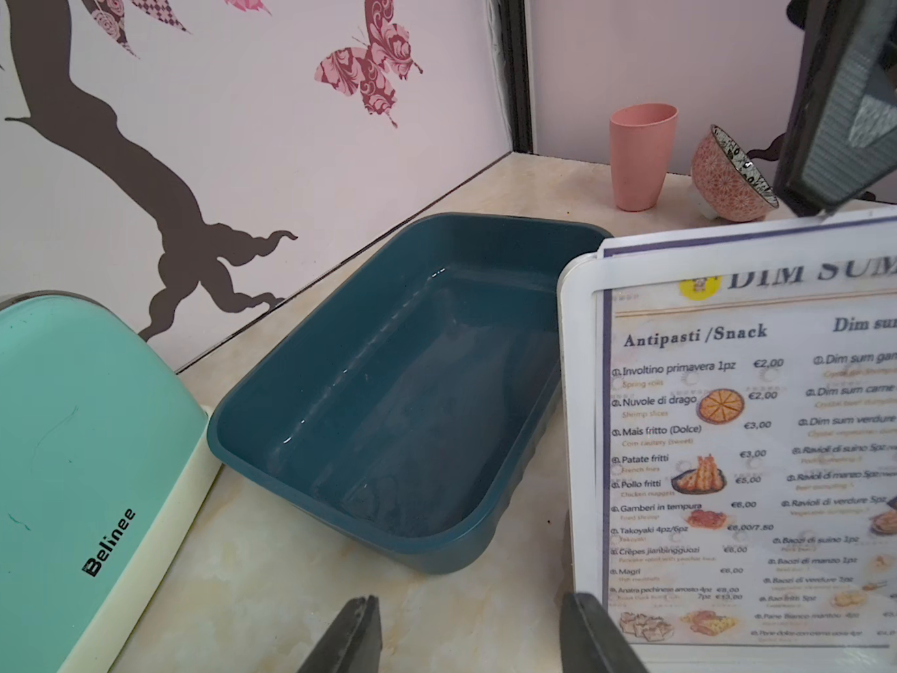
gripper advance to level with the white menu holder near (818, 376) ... 74 millimetres.
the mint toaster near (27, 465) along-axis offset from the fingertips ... 142 millimetres.
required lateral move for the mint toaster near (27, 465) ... Left.
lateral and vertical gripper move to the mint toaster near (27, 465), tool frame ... Left: 255 millimetres, then down: 71 millimetres.
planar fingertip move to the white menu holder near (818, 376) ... Right: 124 millimetres, then up: 19 millimetres.
